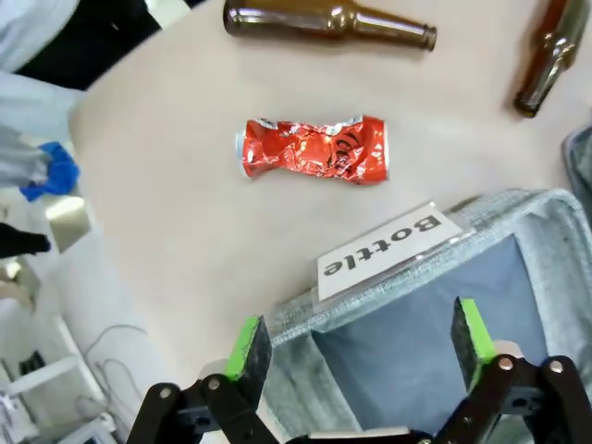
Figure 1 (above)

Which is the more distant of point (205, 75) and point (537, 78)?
point (205, 75)

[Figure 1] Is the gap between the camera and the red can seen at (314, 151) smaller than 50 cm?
yes

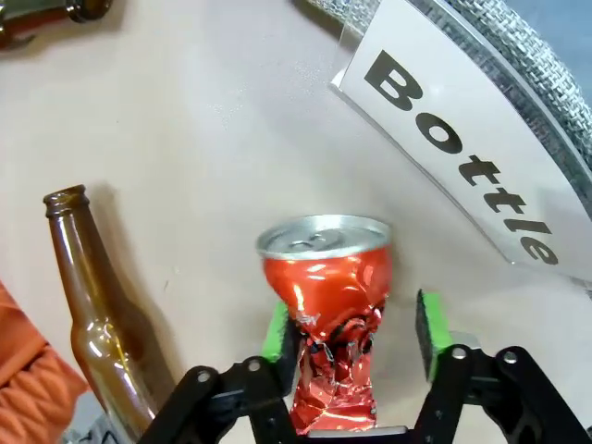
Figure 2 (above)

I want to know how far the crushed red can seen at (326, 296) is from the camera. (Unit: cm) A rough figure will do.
11

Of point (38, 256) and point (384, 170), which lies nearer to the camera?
point (384, 170)

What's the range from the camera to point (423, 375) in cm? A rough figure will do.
17

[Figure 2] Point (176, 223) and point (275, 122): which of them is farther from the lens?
point (176, 223)

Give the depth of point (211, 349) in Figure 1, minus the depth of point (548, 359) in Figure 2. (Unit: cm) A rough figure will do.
16

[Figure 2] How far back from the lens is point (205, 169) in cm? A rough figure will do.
16

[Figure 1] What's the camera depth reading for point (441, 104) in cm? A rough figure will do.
28

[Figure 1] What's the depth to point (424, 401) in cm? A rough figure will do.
28

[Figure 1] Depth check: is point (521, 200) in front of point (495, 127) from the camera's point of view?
yes

